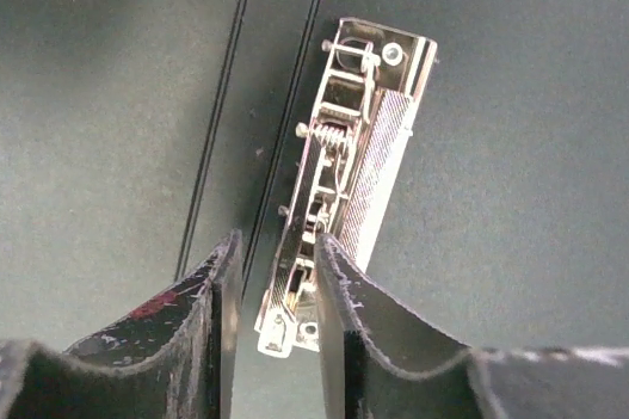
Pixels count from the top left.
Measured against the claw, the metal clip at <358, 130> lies right.
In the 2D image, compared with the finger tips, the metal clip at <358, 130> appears higher.
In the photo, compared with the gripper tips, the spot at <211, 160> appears higher.
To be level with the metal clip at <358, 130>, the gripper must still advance 0.8 inches.
